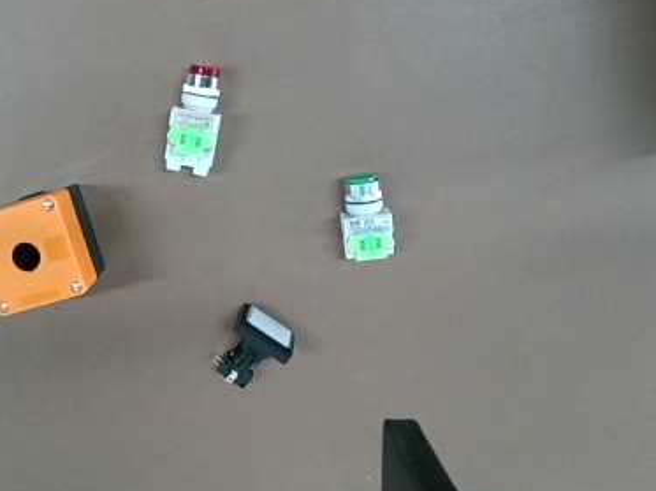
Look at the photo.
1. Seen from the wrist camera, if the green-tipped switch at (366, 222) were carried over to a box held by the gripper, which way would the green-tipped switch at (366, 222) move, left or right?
left
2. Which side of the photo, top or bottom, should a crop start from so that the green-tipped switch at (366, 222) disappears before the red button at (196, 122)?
bottom
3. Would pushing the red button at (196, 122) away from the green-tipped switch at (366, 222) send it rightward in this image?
no
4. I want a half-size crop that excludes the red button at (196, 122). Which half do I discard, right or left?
left
